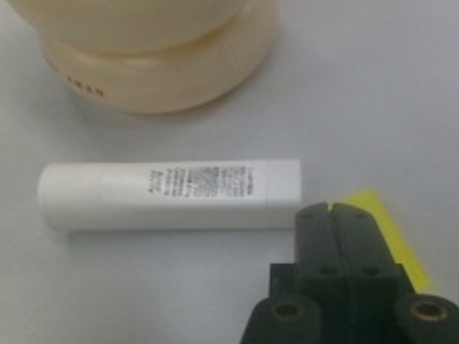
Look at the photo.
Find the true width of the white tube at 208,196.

0.9 inches

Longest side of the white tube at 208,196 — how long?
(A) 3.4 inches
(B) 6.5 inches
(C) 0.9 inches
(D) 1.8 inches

A

